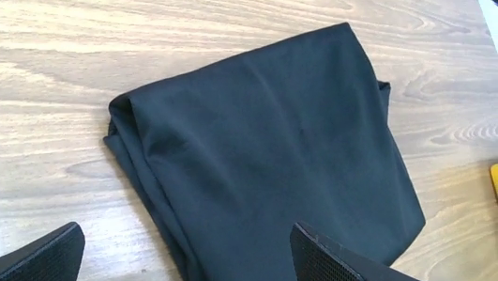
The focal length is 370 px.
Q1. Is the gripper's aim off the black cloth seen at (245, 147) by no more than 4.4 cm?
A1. no

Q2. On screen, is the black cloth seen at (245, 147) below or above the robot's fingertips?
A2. above

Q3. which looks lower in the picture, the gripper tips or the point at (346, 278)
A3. the point at (346, 278)

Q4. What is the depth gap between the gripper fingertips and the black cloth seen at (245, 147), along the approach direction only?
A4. about 11.1 cm

